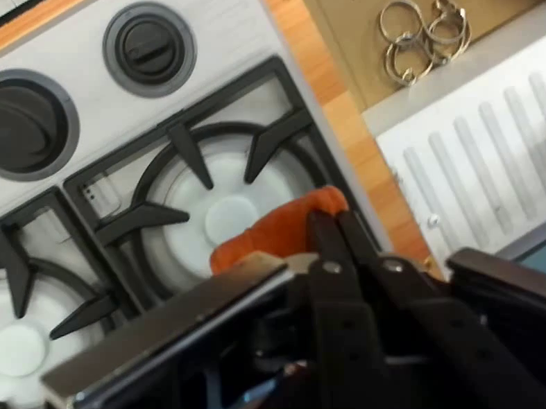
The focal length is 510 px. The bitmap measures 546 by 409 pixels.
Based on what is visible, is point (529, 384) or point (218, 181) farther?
point (218, 181)

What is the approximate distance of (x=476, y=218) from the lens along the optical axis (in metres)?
0.331

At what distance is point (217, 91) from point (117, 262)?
10.6cm

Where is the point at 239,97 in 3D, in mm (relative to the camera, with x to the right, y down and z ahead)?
(-18, -59, 276)

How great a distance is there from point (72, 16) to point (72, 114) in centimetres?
5.0

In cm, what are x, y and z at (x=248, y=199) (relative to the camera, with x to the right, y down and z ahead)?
(-1.4, -0.3, 28.2)

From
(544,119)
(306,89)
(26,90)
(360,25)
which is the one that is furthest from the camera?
(360,25)

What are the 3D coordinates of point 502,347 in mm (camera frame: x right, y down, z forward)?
(41, 25, 92)

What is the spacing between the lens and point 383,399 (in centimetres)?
7.6

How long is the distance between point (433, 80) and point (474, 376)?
31.8 centimetres

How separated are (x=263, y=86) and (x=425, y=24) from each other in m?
0.181

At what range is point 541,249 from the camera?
31.9 centimetres

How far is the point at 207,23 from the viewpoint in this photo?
0.268 m

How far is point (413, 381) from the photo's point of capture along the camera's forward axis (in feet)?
0.302

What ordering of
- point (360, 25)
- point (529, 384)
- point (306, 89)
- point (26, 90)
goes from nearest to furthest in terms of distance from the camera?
1. point (529, 384)
2. point (26, 90)
3. point (306, 89)
4. point (360, 25)

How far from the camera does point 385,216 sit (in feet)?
1.058

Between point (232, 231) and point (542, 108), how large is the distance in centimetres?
21.0

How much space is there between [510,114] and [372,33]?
0.121 metres

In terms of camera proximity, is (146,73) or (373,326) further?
(146,73)

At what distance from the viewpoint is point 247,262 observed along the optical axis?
0.127 meters

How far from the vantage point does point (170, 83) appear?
0.877ft

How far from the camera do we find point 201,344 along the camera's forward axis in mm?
98
